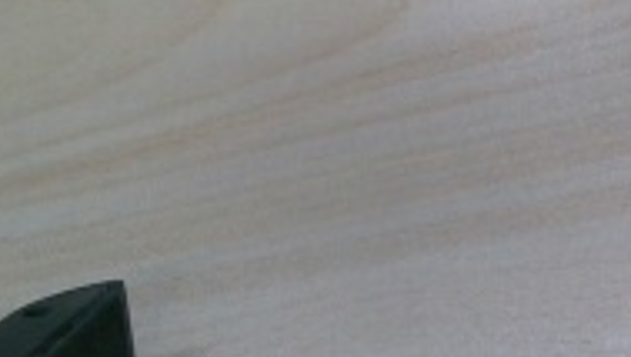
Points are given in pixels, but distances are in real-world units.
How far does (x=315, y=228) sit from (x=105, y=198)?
3.4 centimetres

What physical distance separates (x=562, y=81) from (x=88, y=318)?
3.36 inches

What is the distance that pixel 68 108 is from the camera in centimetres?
13.2

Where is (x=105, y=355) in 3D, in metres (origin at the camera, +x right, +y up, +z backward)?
(-0.022, -0.019, -0.080)

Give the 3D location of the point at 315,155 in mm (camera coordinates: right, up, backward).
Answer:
(0, 4, -121)

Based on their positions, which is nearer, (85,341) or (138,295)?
(85,341)

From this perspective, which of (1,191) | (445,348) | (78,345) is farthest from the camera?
(1,191)

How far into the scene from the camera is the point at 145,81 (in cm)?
13.3

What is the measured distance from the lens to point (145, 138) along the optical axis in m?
0.127

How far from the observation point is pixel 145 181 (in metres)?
0.122

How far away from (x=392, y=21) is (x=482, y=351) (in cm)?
6.4

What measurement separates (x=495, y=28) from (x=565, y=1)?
0.048 ft

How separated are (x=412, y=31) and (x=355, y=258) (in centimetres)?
4.6

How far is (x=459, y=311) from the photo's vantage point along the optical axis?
0.103 metres

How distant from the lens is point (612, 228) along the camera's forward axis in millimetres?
106

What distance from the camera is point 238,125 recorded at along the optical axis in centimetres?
12.6

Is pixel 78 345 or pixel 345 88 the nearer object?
pixel 78 345

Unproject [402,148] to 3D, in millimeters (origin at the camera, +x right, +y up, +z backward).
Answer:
(14, 5, -119)

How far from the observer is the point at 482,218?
11.1 cm

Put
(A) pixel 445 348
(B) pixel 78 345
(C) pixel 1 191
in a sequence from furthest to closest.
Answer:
(C) pixel 1 191
(A) pixel 445 348
(B) pixel 78 345

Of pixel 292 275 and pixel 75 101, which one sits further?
pixel 75 101

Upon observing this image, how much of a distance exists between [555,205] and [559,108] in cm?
1.9

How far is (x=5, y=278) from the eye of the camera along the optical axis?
0.116 metres
